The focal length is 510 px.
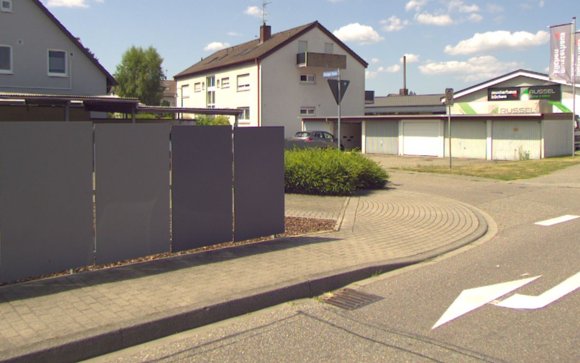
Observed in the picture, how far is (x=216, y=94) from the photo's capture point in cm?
4848

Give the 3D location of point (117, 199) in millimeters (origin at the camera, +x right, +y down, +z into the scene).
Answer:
(-1805, 176, 5222)

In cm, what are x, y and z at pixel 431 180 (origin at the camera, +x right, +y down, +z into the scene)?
(446, -5, 1654)

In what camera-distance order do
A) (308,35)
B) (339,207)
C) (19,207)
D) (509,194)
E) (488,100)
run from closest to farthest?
(19,207)
(339,207)
(509,194)
(488,100)
(308,35)

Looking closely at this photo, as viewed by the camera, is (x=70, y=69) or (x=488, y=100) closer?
(x=70, y=69)

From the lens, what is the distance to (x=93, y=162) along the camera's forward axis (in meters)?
5.00

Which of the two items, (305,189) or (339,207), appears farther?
(305,189)

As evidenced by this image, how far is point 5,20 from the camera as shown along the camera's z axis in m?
24.1

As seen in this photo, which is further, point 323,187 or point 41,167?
point 323,187

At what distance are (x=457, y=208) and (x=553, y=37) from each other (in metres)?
22.3

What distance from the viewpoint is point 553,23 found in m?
28.0

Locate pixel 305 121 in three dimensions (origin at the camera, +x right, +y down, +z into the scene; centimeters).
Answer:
(109, -432, 3812)

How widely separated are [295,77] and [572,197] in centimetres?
3203

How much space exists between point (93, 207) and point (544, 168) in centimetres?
1831

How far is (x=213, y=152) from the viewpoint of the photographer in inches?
238

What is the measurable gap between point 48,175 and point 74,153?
1.07 ft

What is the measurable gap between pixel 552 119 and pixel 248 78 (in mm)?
23661

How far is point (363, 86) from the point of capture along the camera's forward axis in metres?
46.6

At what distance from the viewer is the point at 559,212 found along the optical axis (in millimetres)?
10218

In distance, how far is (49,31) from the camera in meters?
25.6

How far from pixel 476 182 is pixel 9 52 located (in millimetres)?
22531

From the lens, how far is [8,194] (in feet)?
14.6

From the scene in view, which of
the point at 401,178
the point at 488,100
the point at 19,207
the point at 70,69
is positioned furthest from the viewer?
the point at 488,100
